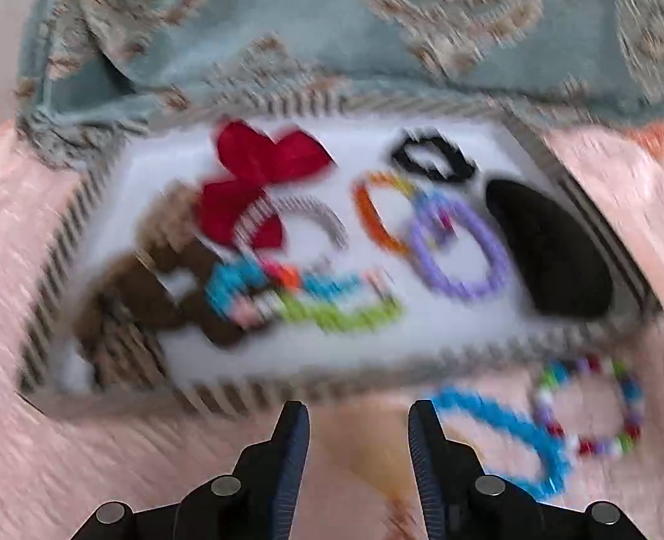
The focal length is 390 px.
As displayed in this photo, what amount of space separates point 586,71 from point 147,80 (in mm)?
464

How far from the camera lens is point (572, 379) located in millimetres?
165

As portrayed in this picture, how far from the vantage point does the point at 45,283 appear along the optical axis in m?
0.161

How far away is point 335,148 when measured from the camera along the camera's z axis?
289 millimetres

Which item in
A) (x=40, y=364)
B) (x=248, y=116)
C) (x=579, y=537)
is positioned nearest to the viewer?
(x=579, y=537)

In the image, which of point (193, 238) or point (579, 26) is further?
point (579, 26)

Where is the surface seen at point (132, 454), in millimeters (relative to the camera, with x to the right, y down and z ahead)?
(-89, 77, 141)

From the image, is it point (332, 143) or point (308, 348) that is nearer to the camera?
point (308, 348)

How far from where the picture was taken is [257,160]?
0.241 meters

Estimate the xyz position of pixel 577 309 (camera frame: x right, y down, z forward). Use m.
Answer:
(0.125, 0.018, 0.172)

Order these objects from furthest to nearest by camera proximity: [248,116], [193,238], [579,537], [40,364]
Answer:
[248,116] > [193,238] > [40,364] > [579,537]

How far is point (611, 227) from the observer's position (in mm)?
201

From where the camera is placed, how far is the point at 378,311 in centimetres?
19.3

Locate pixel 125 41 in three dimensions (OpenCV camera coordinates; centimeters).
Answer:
(-20.3, -22.7, 29.5)

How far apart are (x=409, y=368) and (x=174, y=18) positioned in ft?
1.263

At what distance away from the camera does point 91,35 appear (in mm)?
284

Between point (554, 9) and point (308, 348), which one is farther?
point (554, 9)

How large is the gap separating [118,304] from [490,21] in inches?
15.88

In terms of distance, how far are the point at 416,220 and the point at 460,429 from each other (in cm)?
12.3

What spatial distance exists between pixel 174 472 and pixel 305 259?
0.424ft

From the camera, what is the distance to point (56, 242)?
0.581 ft

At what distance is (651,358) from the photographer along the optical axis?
0.174m

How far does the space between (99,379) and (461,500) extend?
0.539 feet
